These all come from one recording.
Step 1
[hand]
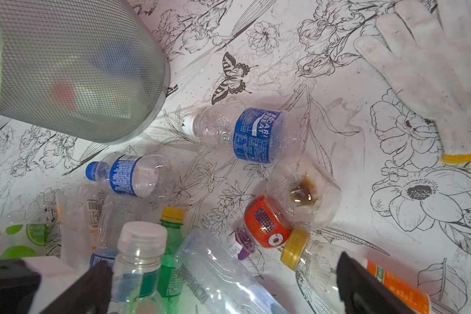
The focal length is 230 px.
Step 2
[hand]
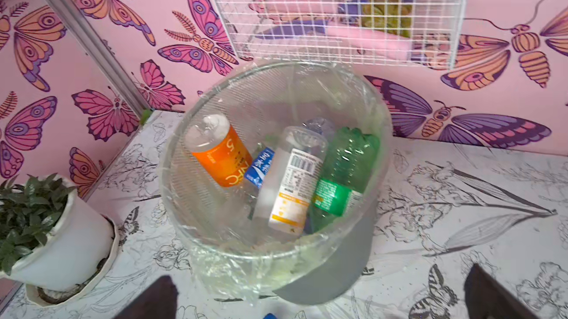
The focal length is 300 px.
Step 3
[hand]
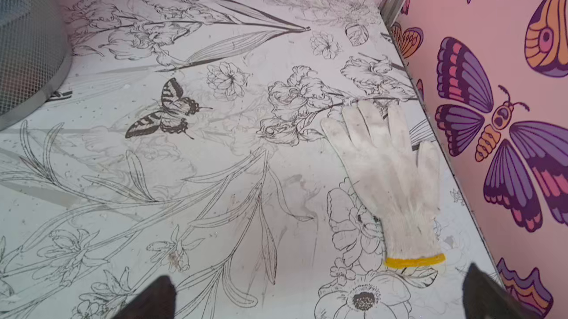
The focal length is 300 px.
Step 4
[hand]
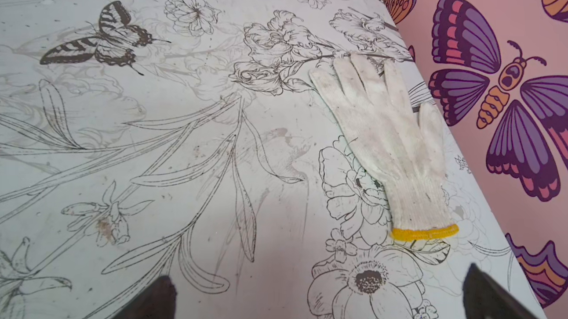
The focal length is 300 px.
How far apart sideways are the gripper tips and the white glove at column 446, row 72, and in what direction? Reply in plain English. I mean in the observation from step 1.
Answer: Roughly 267 millimetres right for the white glove at column 446, row 72.
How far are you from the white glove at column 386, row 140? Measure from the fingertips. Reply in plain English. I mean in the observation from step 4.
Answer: Estimated at 224 millimetres.
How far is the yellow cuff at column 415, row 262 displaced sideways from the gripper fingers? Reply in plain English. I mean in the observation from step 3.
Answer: Looks like 98 millimetres right.
